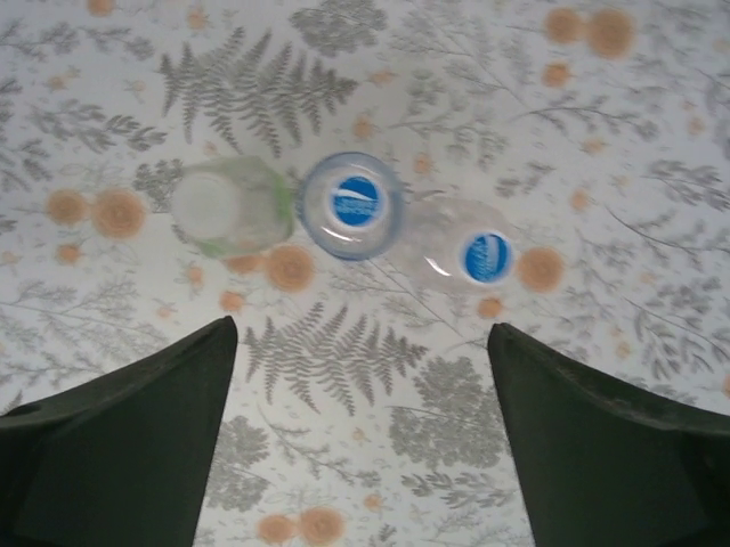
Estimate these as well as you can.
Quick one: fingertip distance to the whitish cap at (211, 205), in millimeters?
112 mm

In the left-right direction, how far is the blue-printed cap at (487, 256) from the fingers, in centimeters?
right 6.1 cm

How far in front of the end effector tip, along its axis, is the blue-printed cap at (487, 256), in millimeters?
67 mm

